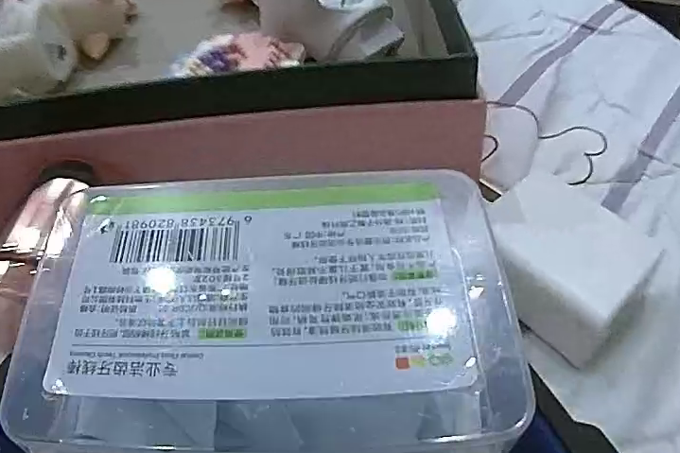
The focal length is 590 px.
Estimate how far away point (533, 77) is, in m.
0.223
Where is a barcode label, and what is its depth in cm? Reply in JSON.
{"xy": [275, 324], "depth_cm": 9.2}
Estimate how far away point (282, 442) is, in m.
0.079
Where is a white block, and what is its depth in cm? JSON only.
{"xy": [578, 268], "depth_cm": 13.7}
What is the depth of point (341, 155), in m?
0.166
